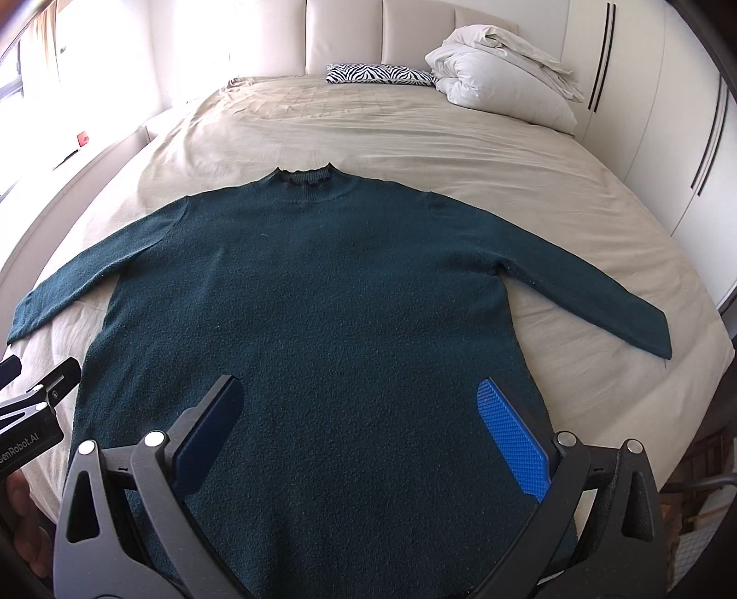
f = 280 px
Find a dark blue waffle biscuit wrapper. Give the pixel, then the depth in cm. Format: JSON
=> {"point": null, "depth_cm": null}
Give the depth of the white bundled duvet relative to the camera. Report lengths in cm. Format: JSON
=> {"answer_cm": 75.6}
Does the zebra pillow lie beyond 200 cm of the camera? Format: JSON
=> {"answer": false}
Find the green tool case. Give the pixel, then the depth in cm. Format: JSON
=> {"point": null, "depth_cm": null}
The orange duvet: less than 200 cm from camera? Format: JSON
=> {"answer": null}
